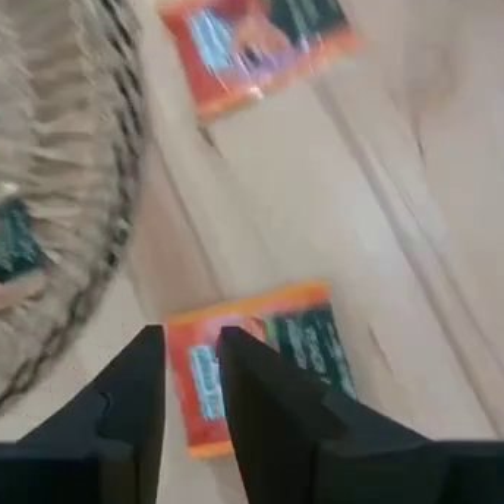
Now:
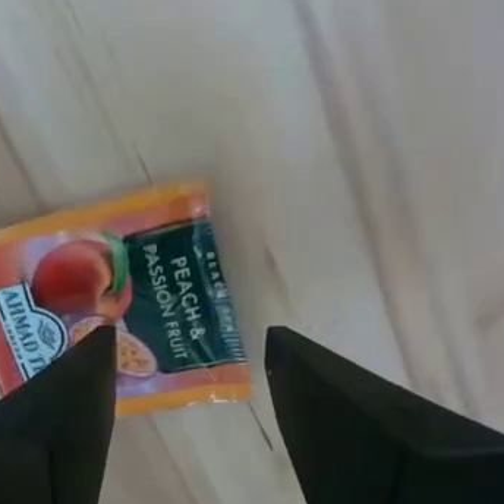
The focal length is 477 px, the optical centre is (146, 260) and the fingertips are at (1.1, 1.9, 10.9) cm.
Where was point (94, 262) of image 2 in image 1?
[255, 330]
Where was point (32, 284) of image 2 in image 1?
[215, 344]
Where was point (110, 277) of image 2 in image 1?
[265, 340]
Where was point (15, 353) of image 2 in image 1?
[198, 390]
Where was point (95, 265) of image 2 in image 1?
[255, 332]
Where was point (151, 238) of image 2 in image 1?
[291, 315]
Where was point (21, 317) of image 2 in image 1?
[205, 365]
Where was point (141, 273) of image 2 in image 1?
[284, 338]
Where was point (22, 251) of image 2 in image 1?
[210, 323]
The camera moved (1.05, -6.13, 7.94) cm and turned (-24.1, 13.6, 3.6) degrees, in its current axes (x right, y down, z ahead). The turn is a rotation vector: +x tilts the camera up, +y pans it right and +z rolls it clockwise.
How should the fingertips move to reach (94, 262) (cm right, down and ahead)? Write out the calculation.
Same point in image 1: (255, 330)
Lens distortion: small
Corrected for the turn = (255, 330) rotated by (24.1, -13.6, -3.6) degrees = (138, 122)
Disparity in y = 122 − 262 = -140 px
Pixels from centre = 122 − 260 = -138 px
Depth = (focal length × move down − pixels from centre × move ahead) ÷ disparity = (477 × (-6.13) − (-138) × 7.94) ÷ (-140) = (-2924.01 − (-1095.72)) ÷ (-140) = -1828.29 ÷ (-140) = 13.1 cm
Right of the camera = (x − centre x) × depth ÷ focal length = (94 − 146) × 13.1 ÷ 477 = -1.4 cm
Down from the camera = (y − centre y) × depth ÷ focal length = (262 − 260) × 13.1 ÷ 477 = 0.1 cm
Offset = (right, down, depth) − fingertips = (-1.4, 0.1, 13.1) − (1.1, 1.9, 10.9) = (-2.5, -1.8, 2.2) cm
Is that point where the fingertips would close? no
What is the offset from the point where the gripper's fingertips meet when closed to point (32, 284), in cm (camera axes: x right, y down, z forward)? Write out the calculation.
Same point in image 1: (215, 344)
Lens distortion: small
Corrected for the turn = (215, 344) rotated by (24.1, -13.6, -3.6) degrees = (98, 138)
Disparity in y = 138 − 284 = -146 px
Pixels from centre = 138 − 260 = -122 px
Depth = (focal length × move down − pixels from centre × move ahead) ÷ disparity = (477 × (-6.13) − (-122) × 7.94) ÷ (-146) = (-2924.01 − (-968.68)) ÷ (-146) = -1955.33 ÷ (-146) = 13.4 cm
Right of the camera = (x − centre x) × depth ÷ focal length = (32 − 146) × 13.4 ÷ 477 = -3.2 cm
Down from the camera = (y − centre y) × depth ÷ focal length = (284 − 260) × 13.4 ÷ 477 = 0.7 cm
Offset = (right, down, depth) − fingertips = (-3.2, 0.7, 13.4) − (1.1, 1.9, 10.9) = (-4.3, -1.2, 2.5) cm
Is that point where the fingertips would close? no
